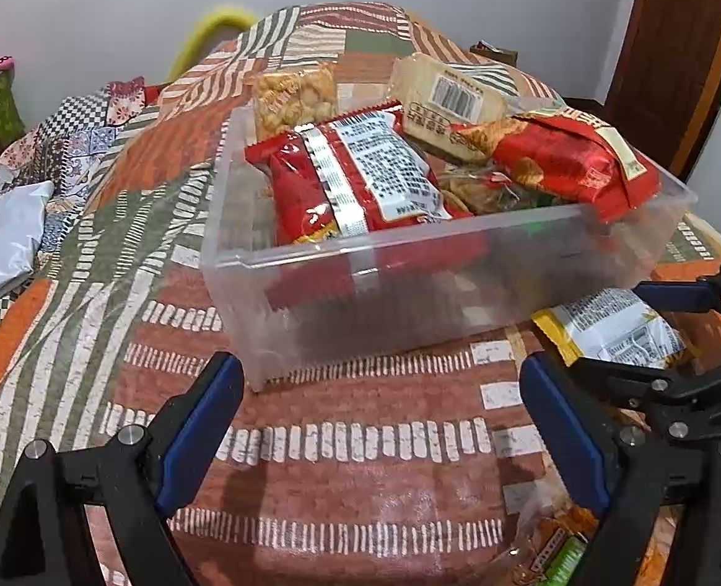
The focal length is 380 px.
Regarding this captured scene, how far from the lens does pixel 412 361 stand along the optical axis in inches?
6.87

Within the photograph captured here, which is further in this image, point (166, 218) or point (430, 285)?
point (166, 218)

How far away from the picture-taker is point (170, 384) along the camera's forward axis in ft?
0.543

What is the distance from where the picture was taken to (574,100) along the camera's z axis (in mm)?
1842

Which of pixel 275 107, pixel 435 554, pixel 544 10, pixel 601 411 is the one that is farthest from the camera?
pixel 544 10

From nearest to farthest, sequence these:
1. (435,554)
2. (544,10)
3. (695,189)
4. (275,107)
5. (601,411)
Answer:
(601,411) → (435,554) → (275,107) → (695,189) → (544,10)

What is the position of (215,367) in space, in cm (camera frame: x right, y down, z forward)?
(-4.2, 2.2, 10.4)

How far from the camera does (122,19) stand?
0.954 m

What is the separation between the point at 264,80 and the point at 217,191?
0.313 feet

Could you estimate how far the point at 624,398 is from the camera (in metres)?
0.121

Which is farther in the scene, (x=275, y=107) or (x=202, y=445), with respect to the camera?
(x=275, y=107)

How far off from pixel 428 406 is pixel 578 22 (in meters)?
2.246

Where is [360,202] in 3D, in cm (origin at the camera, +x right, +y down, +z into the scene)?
(0.0, -3.4, 14.2)

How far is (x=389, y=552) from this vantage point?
0.115 meters

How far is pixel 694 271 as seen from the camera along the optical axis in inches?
8.05

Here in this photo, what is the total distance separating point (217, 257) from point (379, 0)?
1.594 meters

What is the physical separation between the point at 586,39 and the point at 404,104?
86.95 inches

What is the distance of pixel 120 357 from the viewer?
172 millimetres

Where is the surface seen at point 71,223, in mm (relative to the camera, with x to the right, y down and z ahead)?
(-496, -102, 504)

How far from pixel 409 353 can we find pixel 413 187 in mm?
77

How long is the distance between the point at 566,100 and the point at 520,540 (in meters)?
2.414

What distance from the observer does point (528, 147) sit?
0.163 metres

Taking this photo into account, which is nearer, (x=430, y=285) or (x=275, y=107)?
(x=430, y=285)
